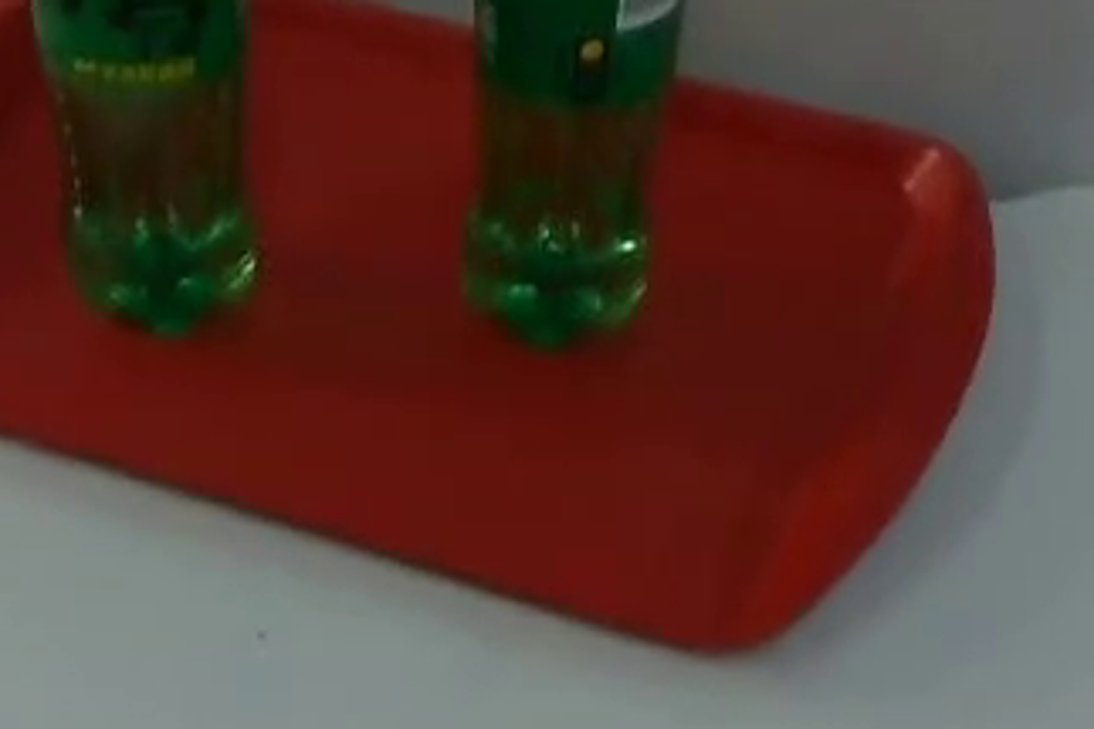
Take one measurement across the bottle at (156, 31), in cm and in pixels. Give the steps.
Actual size ≈ 6.0 cm
Edge pixels: (38, 36), (244, 29)
Apparent size = √((244 − 38)² + (36 − 29)²) = 206 px
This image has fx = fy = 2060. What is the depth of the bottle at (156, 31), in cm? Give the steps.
Distance = focal length × actual size / apparent size = 2060 × 6.0 / 206 = 60.0 cm
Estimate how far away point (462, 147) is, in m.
0.742
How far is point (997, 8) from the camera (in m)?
0.691
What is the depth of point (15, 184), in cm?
72.5
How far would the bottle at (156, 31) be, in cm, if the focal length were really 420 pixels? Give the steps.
Distance = focal length × actual size / apparent size = 420 × 6.0 / 206 = 12.2 cm
